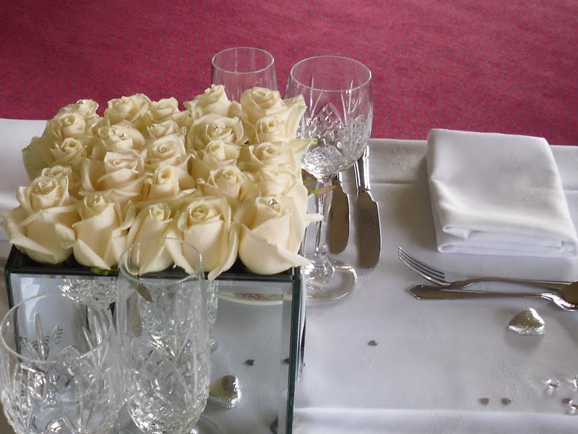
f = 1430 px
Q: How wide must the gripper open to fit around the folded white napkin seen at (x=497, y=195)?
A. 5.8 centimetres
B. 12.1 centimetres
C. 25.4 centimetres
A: B
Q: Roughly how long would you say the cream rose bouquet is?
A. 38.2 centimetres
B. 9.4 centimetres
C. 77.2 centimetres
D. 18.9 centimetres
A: D
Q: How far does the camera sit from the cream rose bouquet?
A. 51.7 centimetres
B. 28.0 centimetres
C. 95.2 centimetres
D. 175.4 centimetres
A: C
